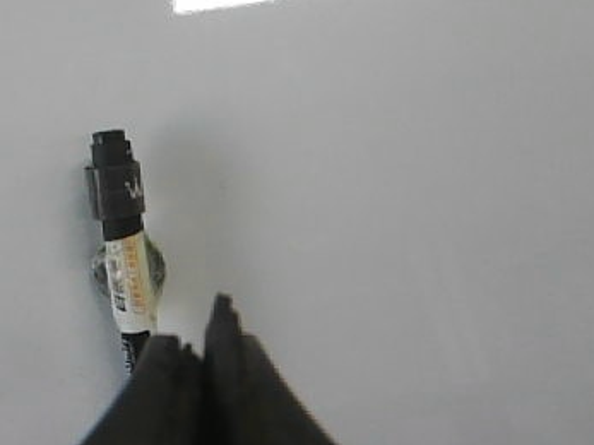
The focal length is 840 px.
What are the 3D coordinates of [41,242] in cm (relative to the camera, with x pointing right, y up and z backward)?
(-10.7, -0.8, -34.5)

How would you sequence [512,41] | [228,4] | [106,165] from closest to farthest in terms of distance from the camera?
[106,165]
[228,4]
[512,41]

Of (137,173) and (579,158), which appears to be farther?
(579,158)

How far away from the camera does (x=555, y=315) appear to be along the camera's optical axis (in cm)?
39.2

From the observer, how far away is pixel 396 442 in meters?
0.391

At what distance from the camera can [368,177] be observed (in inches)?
14.45

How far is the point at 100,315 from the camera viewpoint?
356mm

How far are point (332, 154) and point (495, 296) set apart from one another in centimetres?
9.8

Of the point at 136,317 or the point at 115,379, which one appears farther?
the point at 115,379

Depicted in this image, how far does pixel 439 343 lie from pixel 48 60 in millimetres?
209

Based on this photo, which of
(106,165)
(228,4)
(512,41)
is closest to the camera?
(106,165)

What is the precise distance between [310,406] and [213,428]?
27.9 cm

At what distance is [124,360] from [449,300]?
5.74 inches

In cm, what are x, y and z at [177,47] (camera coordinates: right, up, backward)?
(-4.9, 7.3, -34.3)

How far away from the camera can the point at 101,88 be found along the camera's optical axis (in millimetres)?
340

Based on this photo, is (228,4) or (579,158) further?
(579,158)

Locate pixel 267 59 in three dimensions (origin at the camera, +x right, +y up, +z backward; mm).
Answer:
(-12, 69, -351)

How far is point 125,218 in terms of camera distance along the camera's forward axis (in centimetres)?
32.4

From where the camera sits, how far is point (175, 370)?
0.108 m

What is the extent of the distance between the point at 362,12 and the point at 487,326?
14.9 cm

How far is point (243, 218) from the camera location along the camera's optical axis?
360 mm

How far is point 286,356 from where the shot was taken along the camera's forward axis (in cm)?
37.4

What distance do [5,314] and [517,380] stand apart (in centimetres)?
22.9
